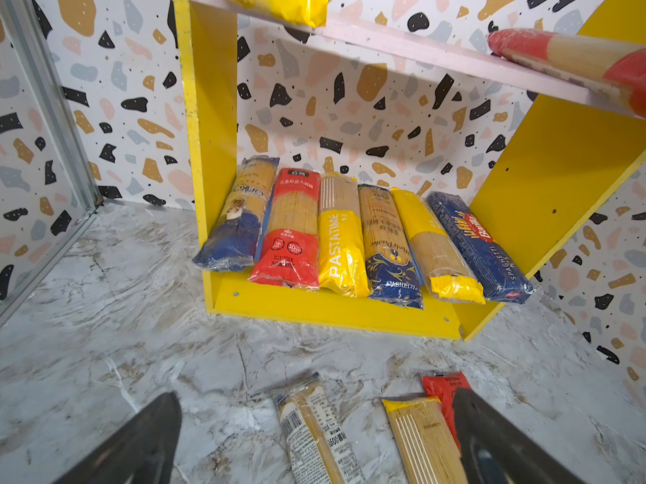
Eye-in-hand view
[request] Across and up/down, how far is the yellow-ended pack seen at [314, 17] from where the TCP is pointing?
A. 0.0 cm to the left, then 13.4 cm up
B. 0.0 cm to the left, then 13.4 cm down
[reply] A. 0.0 cm to the left, then 13.4 cm up
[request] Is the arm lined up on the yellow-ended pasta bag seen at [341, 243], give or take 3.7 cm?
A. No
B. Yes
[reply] A. No
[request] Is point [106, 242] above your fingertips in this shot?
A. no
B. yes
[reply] B. yes
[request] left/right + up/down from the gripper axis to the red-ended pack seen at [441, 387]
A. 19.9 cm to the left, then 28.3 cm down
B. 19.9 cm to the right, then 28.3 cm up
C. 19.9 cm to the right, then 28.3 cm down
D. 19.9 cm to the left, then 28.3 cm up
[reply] C. 19.9 cm to the right, then 28.3 cm down
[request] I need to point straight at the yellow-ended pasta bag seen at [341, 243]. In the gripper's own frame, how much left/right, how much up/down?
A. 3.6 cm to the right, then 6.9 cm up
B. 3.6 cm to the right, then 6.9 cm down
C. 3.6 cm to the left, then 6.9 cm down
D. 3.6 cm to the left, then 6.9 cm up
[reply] B. 3.6 cm to the right, then 6.9 cm down
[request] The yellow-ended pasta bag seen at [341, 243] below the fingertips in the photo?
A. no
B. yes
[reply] A. no
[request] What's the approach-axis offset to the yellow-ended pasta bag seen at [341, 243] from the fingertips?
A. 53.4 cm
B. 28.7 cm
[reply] B. 28.7 cm
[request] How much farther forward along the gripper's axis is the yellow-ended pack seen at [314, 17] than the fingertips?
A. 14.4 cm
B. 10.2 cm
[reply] A. 14.4 cm
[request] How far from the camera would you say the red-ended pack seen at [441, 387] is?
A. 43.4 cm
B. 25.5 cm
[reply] A. 43.4 cm
